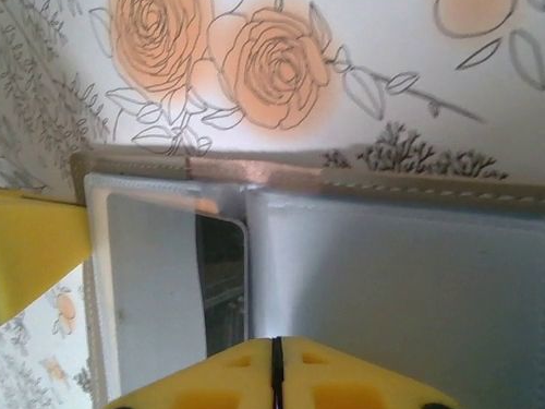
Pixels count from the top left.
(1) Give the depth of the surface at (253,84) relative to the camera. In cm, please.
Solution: The surface at (253,84) sits 10.0cm from the camera.
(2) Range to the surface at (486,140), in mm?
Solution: Looking through the camera, the surface at (486,140) is about 75mm away.
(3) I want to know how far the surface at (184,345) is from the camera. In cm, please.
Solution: The range from the camera to the surface at (184,345) is 13.4cm.
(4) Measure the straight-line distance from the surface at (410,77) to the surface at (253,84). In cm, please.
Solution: The Euclidean distance from the surface at (410,77) to the surface at (253,84) measures 3.7cm.
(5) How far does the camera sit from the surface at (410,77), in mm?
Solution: Along the camera's viewing axis, the surface at (410,77) is 80mm out.
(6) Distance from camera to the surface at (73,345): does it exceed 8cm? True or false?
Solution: True.
